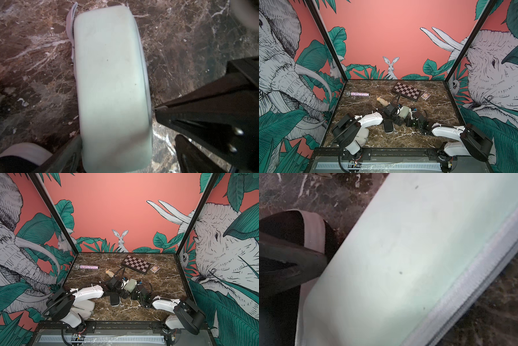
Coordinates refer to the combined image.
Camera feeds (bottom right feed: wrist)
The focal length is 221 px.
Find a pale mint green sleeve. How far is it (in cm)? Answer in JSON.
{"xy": [437, 218], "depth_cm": 9.1}
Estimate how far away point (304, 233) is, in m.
0.17
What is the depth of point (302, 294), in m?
0.17
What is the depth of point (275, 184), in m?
0.29
